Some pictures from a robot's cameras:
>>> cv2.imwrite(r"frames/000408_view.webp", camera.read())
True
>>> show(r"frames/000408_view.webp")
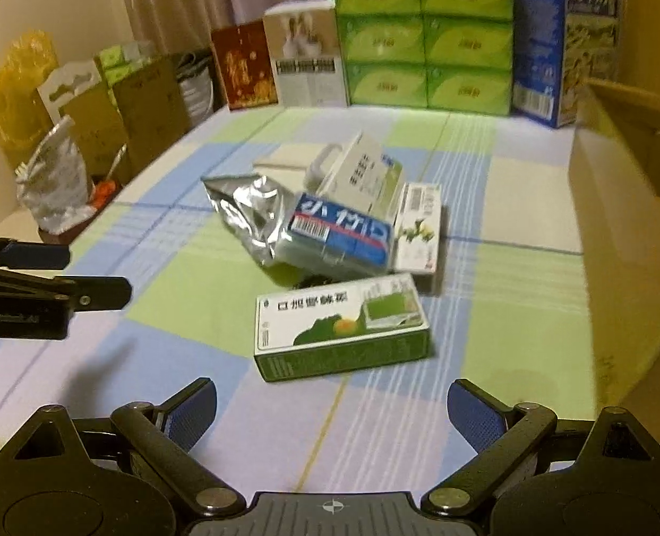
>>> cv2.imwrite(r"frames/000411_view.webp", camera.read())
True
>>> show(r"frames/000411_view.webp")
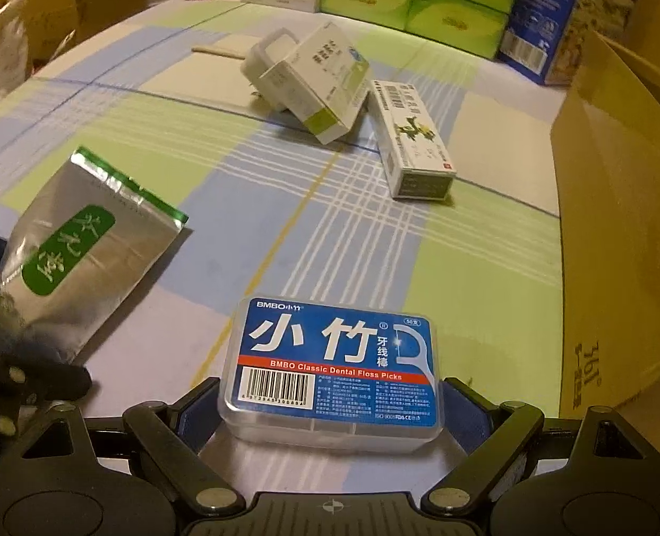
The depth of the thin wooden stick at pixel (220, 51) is 0.377 m.
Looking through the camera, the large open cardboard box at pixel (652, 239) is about 0.132 m away.
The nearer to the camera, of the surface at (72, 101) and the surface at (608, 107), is the surface at (608, 107).
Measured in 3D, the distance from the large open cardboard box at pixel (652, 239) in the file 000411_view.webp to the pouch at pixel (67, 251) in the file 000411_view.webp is 0.262 m.
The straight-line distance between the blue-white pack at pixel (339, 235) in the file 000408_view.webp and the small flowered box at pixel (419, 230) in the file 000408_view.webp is 0.078 m.
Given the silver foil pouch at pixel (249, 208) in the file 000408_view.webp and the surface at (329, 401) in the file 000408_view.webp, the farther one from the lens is the silver foil pouch at pixel (249, 208) in the file 000408_view.webp.
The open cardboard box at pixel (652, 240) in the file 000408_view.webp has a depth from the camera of 0.156 m.
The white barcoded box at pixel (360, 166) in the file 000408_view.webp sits 0.365 m from the camera.
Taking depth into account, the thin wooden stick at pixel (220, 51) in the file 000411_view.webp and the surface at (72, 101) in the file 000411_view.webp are 0.166 m apart.
